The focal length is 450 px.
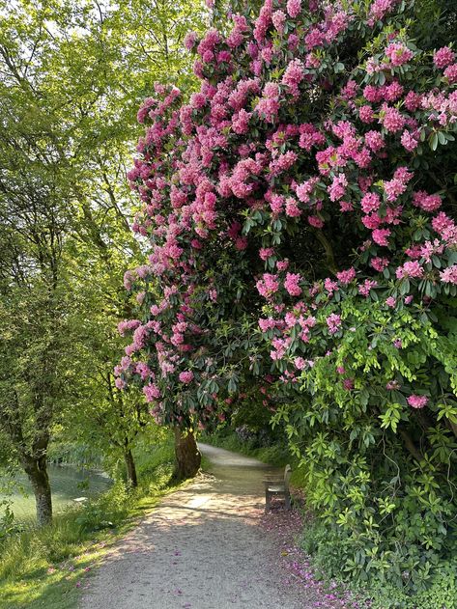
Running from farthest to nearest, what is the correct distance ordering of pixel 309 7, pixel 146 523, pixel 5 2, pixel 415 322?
pixel 5 2
pixel 146 523
pixel 309 7
pixel 415 322

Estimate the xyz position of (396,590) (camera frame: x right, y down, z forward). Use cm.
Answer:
(152, 259, 408)

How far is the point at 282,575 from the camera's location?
5020 mm

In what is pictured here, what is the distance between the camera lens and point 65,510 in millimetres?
9906

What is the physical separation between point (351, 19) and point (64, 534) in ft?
25.0

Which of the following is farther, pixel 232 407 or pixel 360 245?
pixel 232 407

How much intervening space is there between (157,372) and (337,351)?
2.28 m

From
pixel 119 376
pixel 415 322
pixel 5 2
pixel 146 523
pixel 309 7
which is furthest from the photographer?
pixel 5 2

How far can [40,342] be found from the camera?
788 centimetres

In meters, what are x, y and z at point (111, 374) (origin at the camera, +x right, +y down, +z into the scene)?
(-2.36, 1.42, 9.09)

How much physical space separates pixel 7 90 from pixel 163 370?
7606 millimetres

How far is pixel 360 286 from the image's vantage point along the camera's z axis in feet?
11.7

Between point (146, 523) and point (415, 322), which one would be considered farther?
point (146, 523)

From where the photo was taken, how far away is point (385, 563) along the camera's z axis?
13.6 feet

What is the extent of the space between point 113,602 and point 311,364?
3100 millimetres

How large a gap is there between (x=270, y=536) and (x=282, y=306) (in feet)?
14.0

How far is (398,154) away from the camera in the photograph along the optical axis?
3430mm

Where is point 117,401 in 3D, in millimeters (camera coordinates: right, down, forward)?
(-2242, 1950, 9109)

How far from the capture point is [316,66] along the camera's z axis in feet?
12.0

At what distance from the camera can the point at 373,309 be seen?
3.37 metres

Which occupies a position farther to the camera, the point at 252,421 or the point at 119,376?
the point at 252,421

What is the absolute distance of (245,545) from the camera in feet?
20.2

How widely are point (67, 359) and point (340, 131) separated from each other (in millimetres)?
6292
